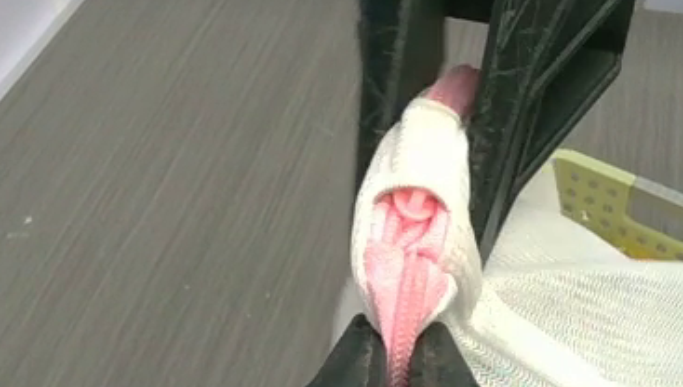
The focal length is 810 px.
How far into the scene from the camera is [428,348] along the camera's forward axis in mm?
122

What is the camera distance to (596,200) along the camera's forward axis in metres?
0.56

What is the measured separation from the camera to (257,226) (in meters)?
0.66

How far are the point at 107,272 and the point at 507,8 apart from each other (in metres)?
0.55

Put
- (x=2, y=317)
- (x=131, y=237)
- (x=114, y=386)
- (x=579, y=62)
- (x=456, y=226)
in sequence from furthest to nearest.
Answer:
(x=131, y=237) → (x=2, y=317) → (x=114, y=386) → (x=579, y=62) → (x=456, y=226)

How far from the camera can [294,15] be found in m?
0.84

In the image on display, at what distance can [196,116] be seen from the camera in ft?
2.47

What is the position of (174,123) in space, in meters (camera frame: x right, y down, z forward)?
(-0.150, -0.063, 0.751)

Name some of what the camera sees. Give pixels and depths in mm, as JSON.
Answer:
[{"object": "pink zipper", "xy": [408, 253], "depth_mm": 136}]

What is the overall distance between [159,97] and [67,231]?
16.6cm

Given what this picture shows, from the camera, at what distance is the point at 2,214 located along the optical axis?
696 millimetres

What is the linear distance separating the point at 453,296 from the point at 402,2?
0.186 ft

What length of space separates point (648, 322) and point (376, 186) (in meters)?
0.07

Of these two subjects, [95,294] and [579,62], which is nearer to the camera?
[579,62]

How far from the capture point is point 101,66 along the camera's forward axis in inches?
32.15

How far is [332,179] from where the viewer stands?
0.69 m

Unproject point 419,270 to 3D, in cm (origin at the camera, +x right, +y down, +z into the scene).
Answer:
(1.3, 1.3, 13.4)

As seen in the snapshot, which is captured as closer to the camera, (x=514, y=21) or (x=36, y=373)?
(x=514, y=21)
